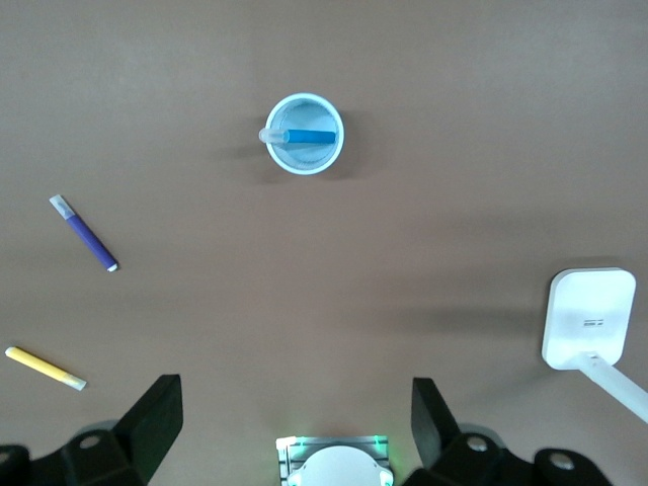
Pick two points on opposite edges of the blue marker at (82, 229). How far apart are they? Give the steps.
Actual span ~ 13.4 cm
Opposite edges: (54, 196), (115, 269)
Span in the image = sqrt((115 - 54)**2 + (269 - 196)**2) = 95 px
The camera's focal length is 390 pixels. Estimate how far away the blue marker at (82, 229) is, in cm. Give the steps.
Depth = focal length * actual span / span in the image = 390 * 13.4 / 95 = 55.0 cm
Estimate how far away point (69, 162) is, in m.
0.555
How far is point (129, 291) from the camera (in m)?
0.612
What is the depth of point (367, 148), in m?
0.545
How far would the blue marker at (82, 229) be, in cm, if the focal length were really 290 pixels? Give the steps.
Depth = focal length * actual span / span in the image = 290 * 13.4 / 95 = 40.9 cm
